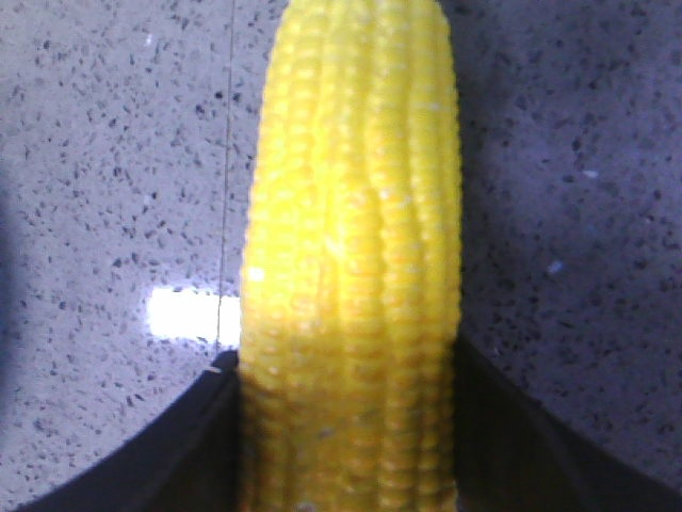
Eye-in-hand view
Less than 40 cm between the lens and the spot at pixel column 49, row 33?
Answer: Yes
Tell me whether the spot at pixel column 650, row 205 is closer to the camera than the spot at pixel column 126, row 88.
Answer: Yes
Camera-to-spot at pixel column 531, row 143 range? Answer in a sentence.
Answer: The spot at pixel column 531, row 143 appears at a camera distance of 13.3 cm.
The spot at pixel column 507, row 49 — depth? Answer in a sentence.
Answer: The camera sees the spot at pixel column 507, row 49 at a depth of 13.3 cm.
Estimate, in the real 3D scene, the distance from the spot at pixel column 650, row 205 to the spot at pixel column 203, row 243. Answer in a sentence.
Answer: Measured in 3D, the distance from the spot at pixel column 650, row 205 to the spot at pixel column 203, row 243 is 11.7 cm.
Find the distance between the spot at pixel column 615, row 271 and the camera. Answer in a sentence.
Answer: Measured from the camera, the spot at pixel column 615, row 271 is 13.2 cm away.
Please compute the straight-line distance between the spot at pixel column 615, row 271 and the spot at pixel column 49, row 33. Answer in a sentence.
Answer: Measured point to point, the spot at pixel column 615, row 271 and the spot at pixel column 49, row 33 are 16.8 cm apart.
